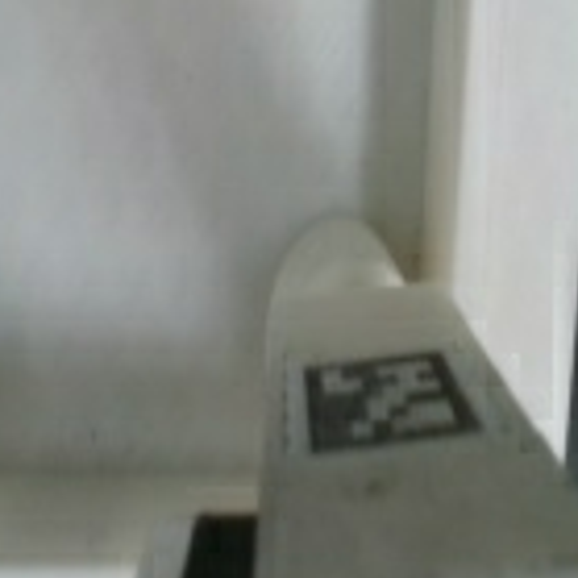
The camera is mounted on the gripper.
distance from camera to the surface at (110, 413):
15 cm
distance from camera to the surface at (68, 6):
14 cm
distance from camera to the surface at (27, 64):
14 cm
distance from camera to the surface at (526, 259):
13 cm
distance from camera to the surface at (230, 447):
16 cm
